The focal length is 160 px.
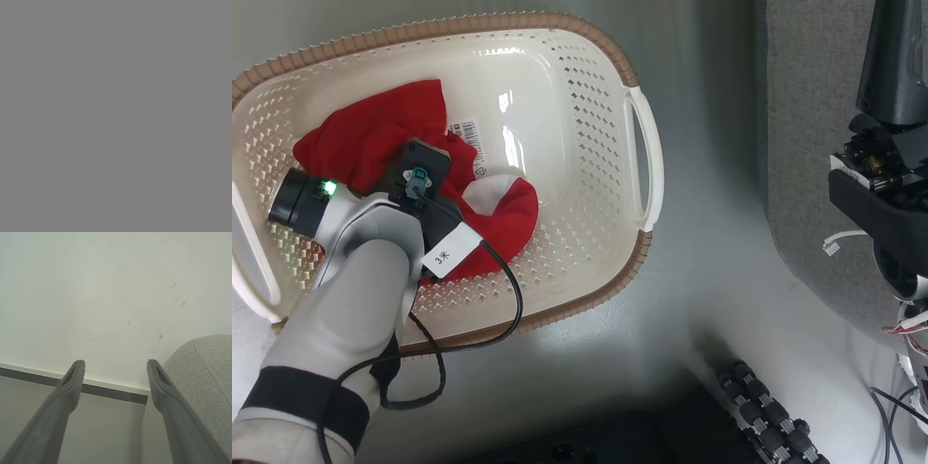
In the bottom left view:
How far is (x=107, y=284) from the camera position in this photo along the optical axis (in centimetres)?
38.7

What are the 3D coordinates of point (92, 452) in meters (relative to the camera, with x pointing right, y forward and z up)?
(-0.059, 0.372, -0.260)

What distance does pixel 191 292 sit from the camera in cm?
35.9

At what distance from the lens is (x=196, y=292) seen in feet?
1.169

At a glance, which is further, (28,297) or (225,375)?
(28,297)

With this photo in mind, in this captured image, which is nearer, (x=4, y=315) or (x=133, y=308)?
(x=133, y=308)

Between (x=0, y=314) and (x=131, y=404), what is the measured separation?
485mm

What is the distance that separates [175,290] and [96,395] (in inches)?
15.53

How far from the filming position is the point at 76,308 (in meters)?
0.425

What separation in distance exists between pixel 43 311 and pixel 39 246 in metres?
0.150

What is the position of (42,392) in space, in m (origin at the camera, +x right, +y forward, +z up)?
(-0.246, 0.526, -0.149)

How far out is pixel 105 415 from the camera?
1.546ft

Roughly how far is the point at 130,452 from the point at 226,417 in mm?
336

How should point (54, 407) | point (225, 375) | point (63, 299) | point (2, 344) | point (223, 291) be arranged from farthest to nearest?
point (2, 344) → point (63, 299) → point (223, 291) → point (225, 375) → point (54, 407)

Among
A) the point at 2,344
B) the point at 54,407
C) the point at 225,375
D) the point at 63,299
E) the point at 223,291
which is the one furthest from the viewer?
the point at 2,344

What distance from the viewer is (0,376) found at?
564 mm

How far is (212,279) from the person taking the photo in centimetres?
34.0

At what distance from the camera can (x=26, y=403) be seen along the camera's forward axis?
48.2 cm

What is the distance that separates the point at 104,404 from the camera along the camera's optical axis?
0.502m

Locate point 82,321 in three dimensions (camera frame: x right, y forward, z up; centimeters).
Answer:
(-9.0, 43.7, 7.2)

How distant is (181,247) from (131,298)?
14.3 centimetres

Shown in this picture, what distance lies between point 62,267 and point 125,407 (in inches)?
16.86

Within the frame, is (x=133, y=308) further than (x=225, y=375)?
Yes
